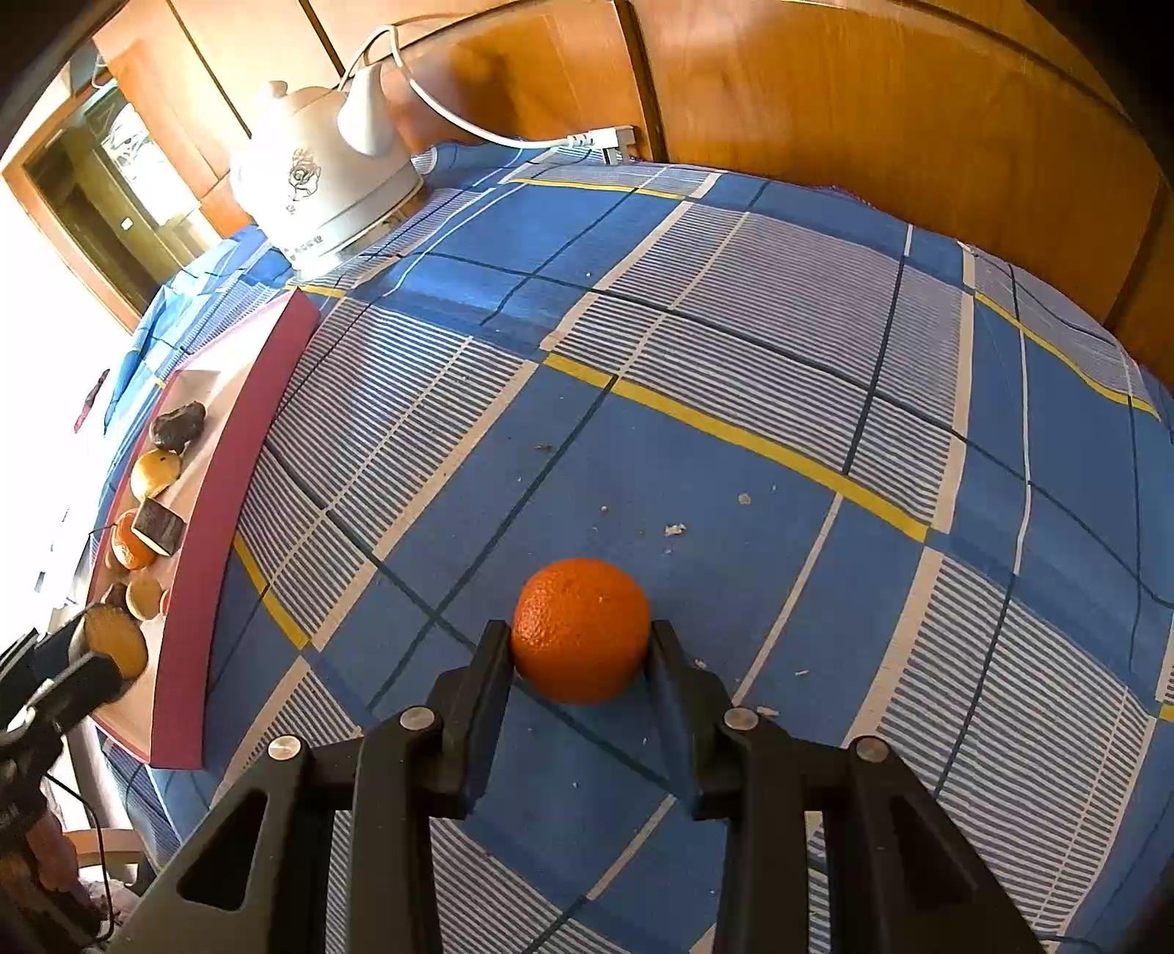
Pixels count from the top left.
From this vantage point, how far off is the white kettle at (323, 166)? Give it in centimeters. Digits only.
22.8
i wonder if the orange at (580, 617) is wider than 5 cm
no
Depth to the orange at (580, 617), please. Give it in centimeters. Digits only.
10.4
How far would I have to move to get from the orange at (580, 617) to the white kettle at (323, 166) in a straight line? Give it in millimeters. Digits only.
371
